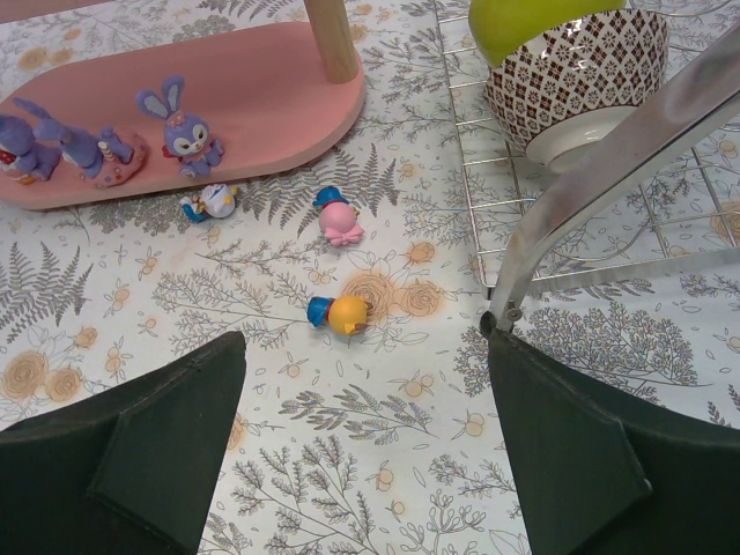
How far must the end effector move forward until its tips are level with the blue hat at x=319, y=305? Reply in plain English. Estimated 0.117 m.
Exercise: find the lateral displacement from the fingertips to the patterned bowl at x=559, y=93. Reply in plain English. Maybe 0.110 m right.
Is the yellow-hatted toy at x=345, y=312 left or right of the robot hand? Reply in plain English. Left, judging by the image.
Does the blue hat at x=319, y=305 lie on the left-hand or right-hand side of the gripper? Reply in plain English. Left, as far as I can tell.
